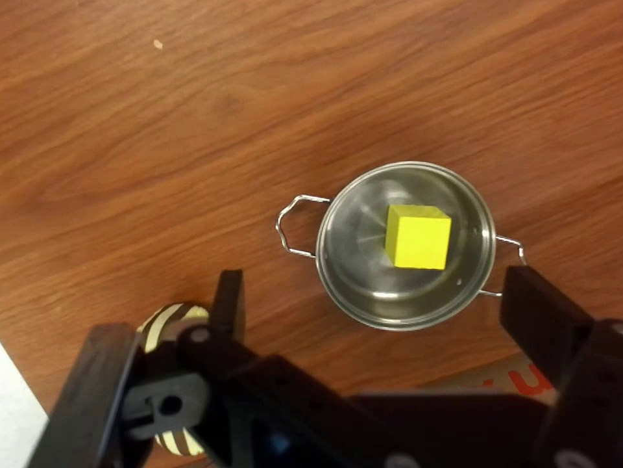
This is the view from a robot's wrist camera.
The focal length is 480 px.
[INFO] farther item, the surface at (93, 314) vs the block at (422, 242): surface at (93, 314)
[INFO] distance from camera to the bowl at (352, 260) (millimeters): 309
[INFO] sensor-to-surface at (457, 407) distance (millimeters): 93
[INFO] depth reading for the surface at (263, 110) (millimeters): 284
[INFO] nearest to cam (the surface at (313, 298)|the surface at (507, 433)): surface at (507, 433)
